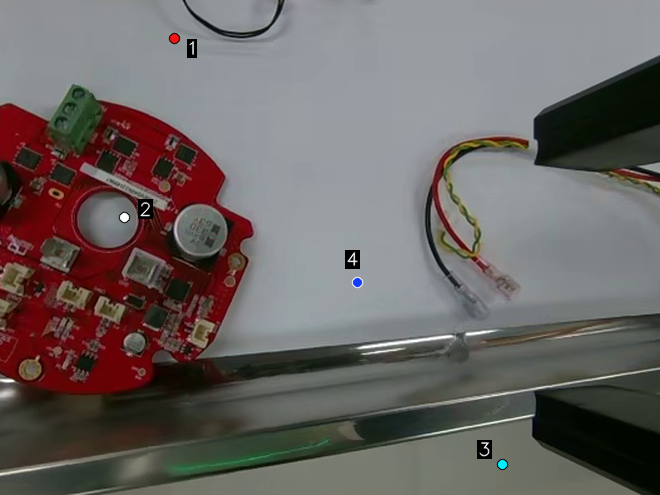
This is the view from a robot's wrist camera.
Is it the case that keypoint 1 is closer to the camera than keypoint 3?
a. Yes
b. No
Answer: a.
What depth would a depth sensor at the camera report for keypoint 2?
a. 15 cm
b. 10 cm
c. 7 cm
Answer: a.
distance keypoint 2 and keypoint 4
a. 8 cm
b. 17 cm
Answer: a.
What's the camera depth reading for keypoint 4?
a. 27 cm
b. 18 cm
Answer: b.
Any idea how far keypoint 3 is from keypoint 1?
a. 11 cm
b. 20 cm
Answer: b.
